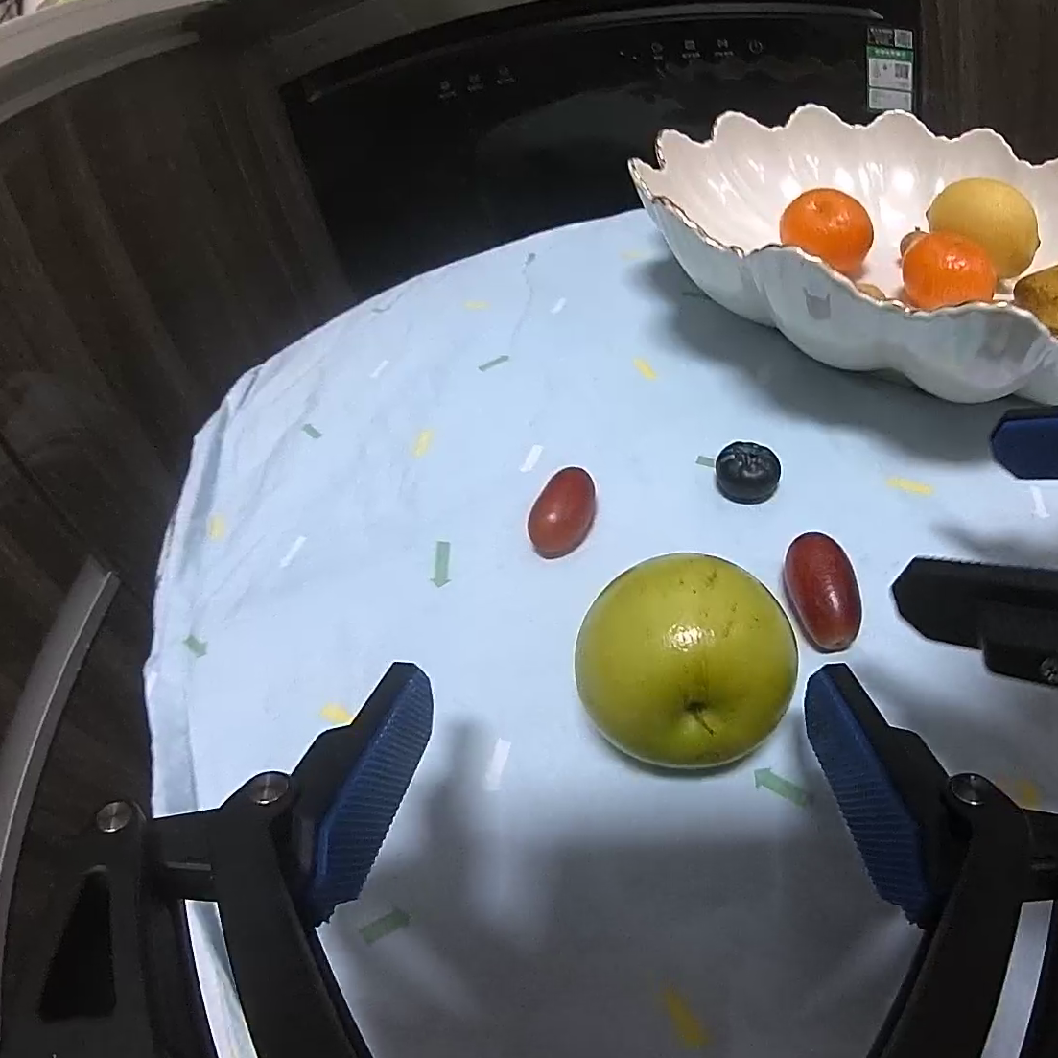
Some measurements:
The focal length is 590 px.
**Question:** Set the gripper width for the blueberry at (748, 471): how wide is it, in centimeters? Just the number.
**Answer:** 2.1

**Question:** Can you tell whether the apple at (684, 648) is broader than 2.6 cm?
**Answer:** yes

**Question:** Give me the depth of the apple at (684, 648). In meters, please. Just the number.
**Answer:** 0.109

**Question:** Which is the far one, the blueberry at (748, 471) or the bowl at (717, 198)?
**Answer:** bowl

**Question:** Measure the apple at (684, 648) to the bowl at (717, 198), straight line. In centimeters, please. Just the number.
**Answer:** 26.3

